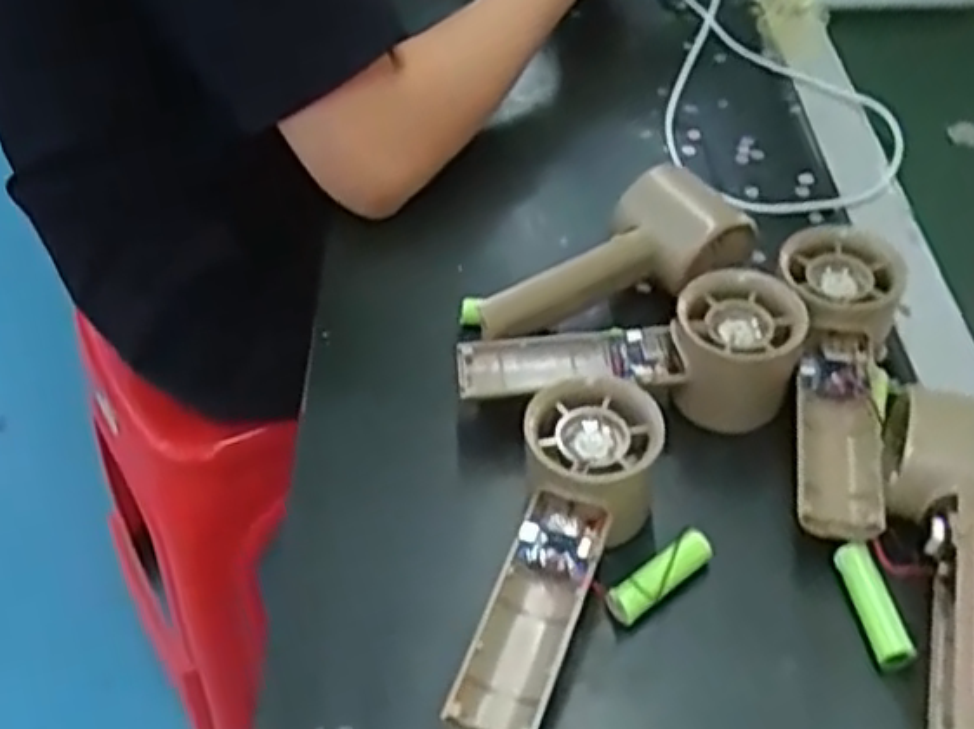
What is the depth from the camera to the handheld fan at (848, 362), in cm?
46.9
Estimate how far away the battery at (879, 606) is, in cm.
41.3
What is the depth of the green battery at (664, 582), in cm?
42.8
